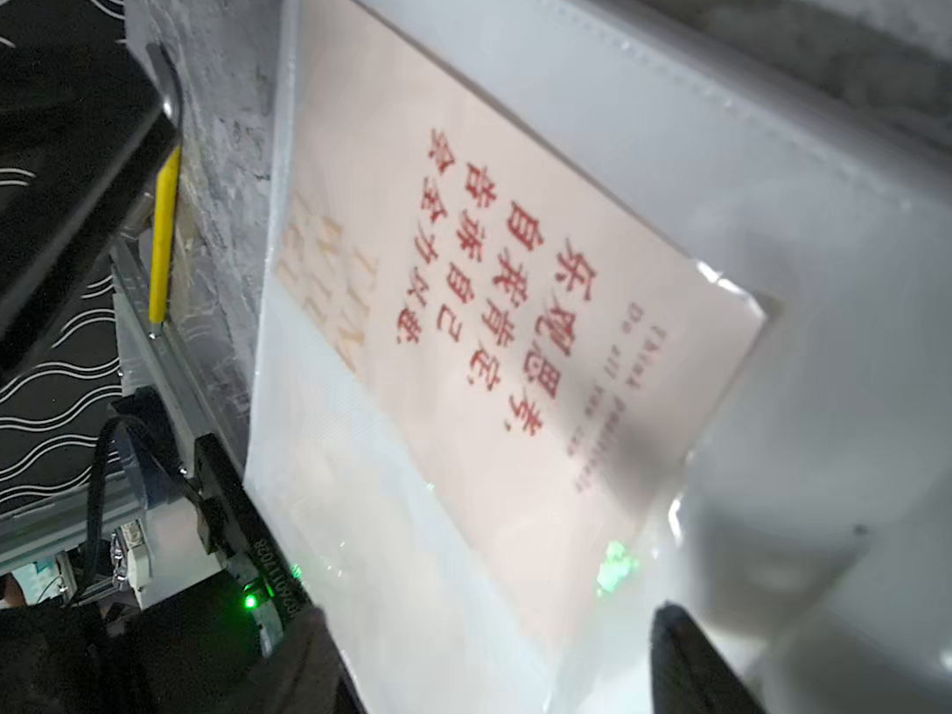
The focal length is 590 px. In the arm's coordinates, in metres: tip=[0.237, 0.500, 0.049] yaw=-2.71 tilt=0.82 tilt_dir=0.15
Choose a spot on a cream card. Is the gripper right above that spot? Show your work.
Cream card: pixel (497, 268)
Going straight down, the gripper lands at: (600, 564)
Offset right in the picture ≈ -0.029 m
Offset up in the picture ≈ 0.051 m
Picture right, in the arm's axes = (cos(yaw), sin(yaw)) = (cos(-2.71), sin(-2.71)) = (-0.908, -0.418)
Picture up, in the arm's axes = (-sin(yaw), cos(yaw)) = (0.418, -0.908)
Move = offset right × picture right + offset up × picture up = -0.029 × (-0.908, -0.418) + 0.051 × (0.418, -0.908) = (0.048, -0.034) m
New position = tip + move = (0.237, 0.500) + (0.048, -0.034) = (0.285, 0.466) m
Length of the move = √(0.048² + (-0.034)²) = 0.059 m
Lined up (within 0.02 m)? 0.059 ≥ 0.02, so no
